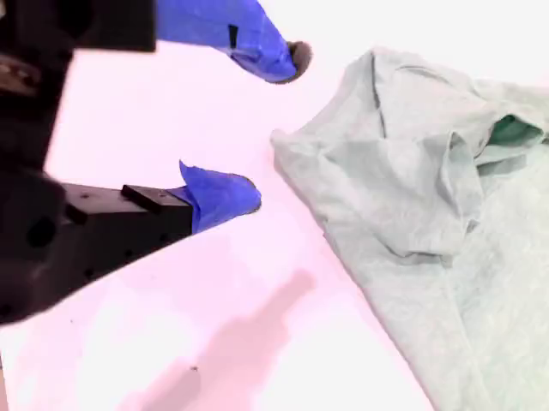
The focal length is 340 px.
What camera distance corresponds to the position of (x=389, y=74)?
218 mm
